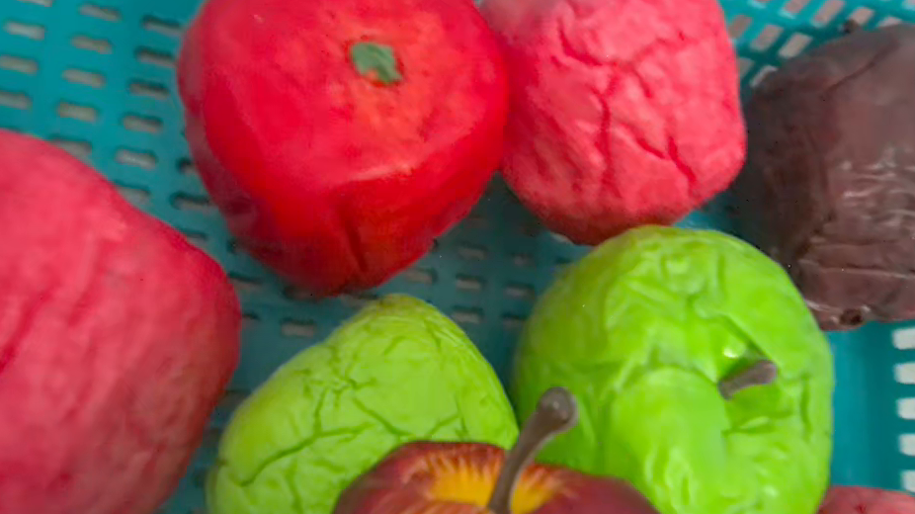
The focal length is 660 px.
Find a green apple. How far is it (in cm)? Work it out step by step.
Location: (671, 327)
Edges: (551, 286), (827, 473)
Span in the image = sqrt((827 - 551)**2 + (473 - 286)**2) = 333 px
Real span ~ 7.1 cm
Distance from the camera = focal length * real span / span in the image = 660 * 7.1 / 333 = 14.1 cm
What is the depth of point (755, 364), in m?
0.142
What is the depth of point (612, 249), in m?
0.152
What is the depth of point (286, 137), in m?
0.119
